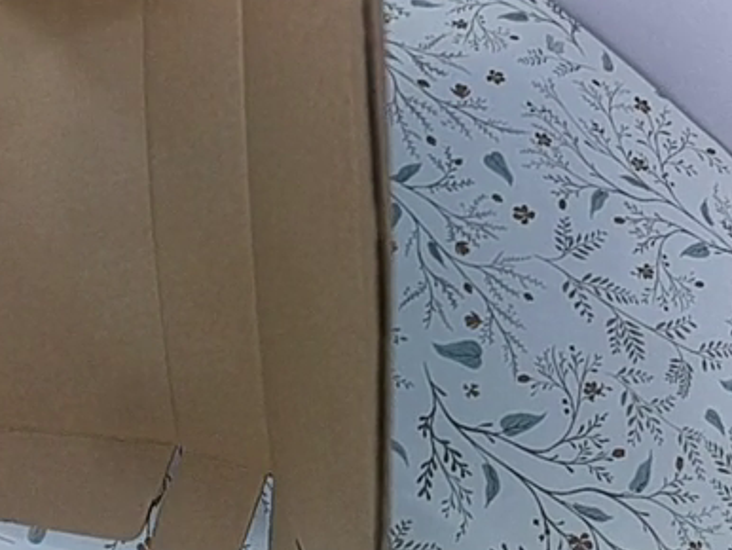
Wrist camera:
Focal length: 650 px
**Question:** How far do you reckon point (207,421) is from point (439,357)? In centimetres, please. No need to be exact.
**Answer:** In the real scene, point (207,421) and point (439,357) are separated by 16 centimetres, point to point.

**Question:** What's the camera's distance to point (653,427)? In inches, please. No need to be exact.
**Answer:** Point (653,427) is at a depth of 16 inches.

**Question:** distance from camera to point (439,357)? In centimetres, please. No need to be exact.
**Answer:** Relative to the camera, point (439,357) sits at a depth of 42 centimetres.

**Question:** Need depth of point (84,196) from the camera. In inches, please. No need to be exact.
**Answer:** From where the picture was taken, point (84,196) is about 12 inches away.

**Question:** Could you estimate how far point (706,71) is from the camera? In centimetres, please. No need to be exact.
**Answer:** Point (706,71) appears at a camera distance of 52 centimetres.

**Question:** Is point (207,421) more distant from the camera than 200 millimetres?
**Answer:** Yes.

